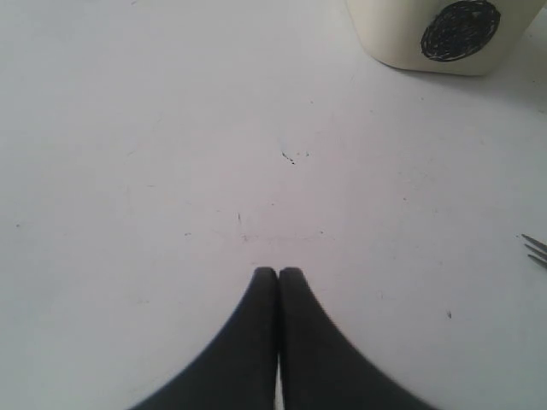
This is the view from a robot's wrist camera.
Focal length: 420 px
Need the farther of the spot at pixel (255, 364) and the spot at pixel (521, 188) from the camera. Answer in JSON. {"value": "spot at pixel (521, 188)"}
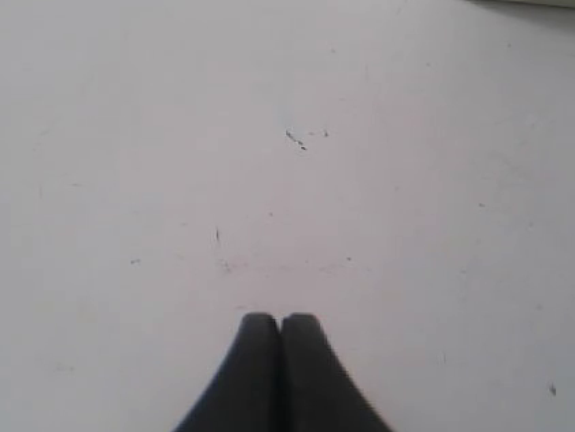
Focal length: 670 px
Need the farther of the spot at pixel (457, 136) and the spot at pixel (102, 209) from the camera. Answer in JSON. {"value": "spot at pixel (457, 136)"}
